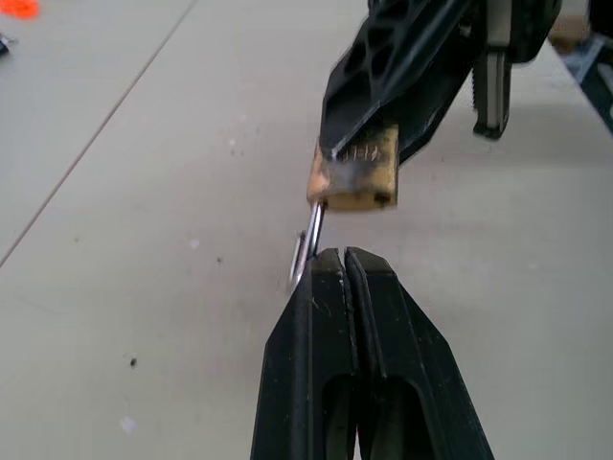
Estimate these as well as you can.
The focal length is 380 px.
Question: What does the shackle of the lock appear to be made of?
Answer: Shiny metal

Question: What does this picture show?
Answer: Two black robot grippers are above a pale surface, with the upper one holding a brass-coloured padlock by its body near the tips of the lower one.

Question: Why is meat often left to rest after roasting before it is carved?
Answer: Resting lets the juices settle back through the meat, so less runs out when it is cut.

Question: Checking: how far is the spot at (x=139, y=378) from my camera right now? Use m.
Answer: 0.162 meters.

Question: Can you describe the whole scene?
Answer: A black gripper reaches up from the bottom of the view towards a brass-coloured padlock held by another black gripper at the top. Beneath them is a pale, speckled surface with a thin dark line running across the left side. A blurry orange object sits in the top left corner.

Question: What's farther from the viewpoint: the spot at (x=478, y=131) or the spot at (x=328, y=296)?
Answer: The spot at (x=478, y=131).

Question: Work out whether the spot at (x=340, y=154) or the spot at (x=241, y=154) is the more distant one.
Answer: The spot at (x=241, y=154).

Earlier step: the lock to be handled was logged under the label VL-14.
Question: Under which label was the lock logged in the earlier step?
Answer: The lock was logged under the label VL-14.

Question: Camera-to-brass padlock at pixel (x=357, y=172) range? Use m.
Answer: 0.097 meters.

